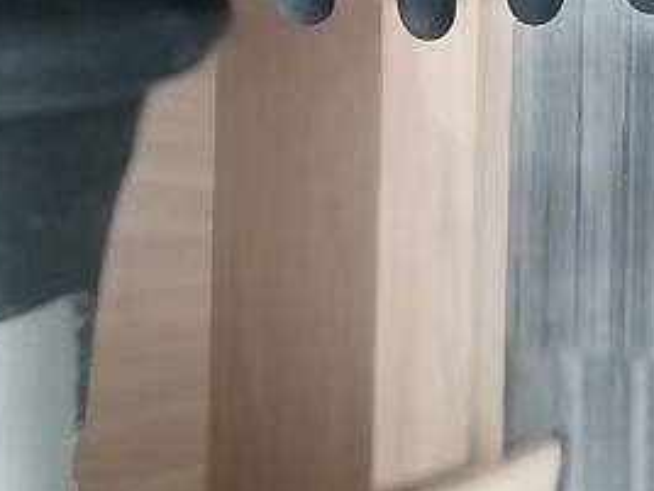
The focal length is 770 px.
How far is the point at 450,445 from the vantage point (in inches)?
28.01

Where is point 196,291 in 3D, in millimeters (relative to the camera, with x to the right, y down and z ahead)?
(-140, 49, 857)

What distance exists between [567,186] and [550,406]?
0.21 meters

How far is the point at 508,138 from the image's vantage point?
0.73m

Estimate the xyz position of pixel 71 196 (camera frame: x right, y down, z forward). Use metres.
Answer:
(-0.021, -0.004, 0.066)

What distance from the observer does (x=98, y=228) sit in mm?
75

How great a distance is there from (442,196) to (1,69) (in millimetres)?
670

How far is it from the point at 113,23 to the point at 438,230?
0.67 meters

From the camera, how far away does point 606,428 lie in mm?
693

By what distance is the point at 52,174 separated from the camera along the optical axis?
63mm

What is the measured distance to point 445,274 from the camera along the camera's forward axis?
71.1 cm

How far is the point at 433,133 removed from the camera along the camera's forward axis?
71.5 centimetres

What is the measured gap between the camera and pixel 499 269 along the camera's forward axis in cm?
73.3

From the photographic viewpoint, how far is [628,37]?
66.7cm

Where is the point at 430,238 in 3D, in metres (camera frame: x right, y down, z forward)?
(0.097, -0.007, 0.719)
